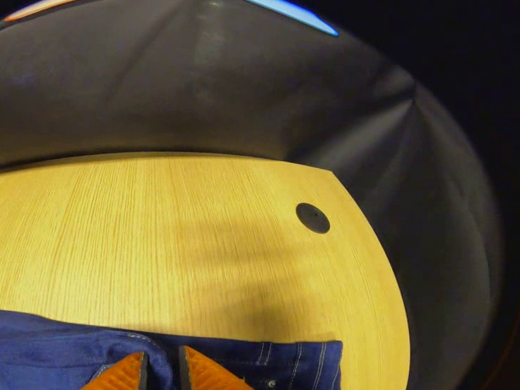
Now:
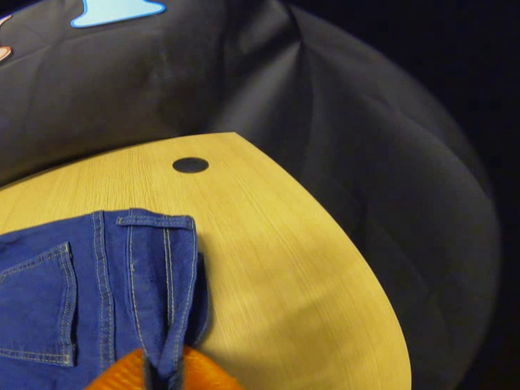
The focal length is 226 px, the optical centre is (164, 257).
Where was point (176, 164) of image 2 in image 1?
[300, 212]
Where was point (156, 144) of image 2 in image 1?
[261, 166]
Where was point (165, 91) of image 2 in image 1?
[303, 112]
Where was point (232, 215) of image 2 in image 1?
[355, 304]
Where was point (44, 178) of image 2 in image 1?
[119, 171]
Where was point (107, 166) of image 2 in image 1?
[217, 182]
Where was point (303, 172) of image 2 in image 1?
hidden
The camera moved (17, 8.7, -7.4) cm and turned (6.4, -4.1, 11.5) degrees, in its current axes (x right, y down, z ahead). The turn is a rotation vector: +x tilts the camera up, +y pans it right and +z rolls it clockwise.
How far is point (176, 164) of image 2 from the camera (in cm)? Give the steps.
Same point in image 1: (300, 212)
Lens distortion: too large to triangulate
Estimated depth ≈ 33.0 cm
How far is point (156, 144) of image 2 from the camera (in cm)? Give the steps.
Same point in image 1: (261, 166)
Lens distortion: too large to triangulate
Estimated depth ≈ 39.7 cm
